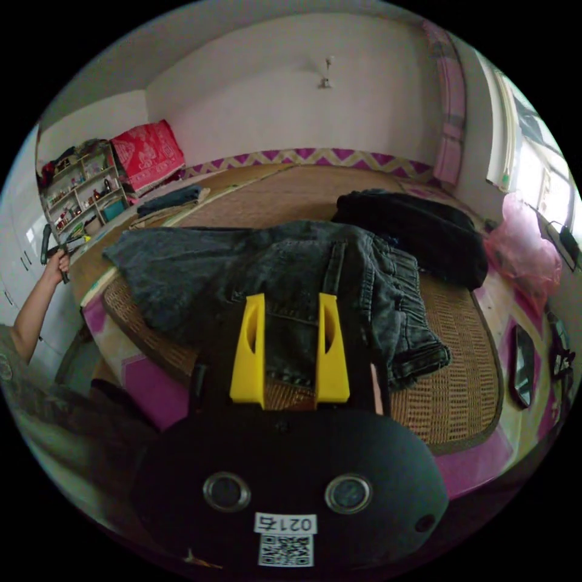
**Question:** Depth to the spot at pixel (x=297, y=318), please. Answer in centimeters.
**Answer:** about 21.4 centimeters

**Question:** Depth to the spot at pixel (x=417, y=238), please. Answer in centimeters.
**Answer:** about 29.4 centimeters

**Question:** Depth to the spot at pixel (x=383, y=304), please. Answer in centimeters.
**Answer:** about 20.0 centimeters

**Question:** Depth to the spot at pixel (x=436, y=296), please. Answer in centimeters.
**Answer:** about 26.2 centimeters

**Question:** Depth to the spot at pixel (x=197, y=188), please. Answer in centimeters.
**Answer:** about 67.2 centimeters

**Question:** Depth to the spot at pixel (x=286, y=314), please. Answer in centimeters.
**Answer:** about 22.0 centimeters

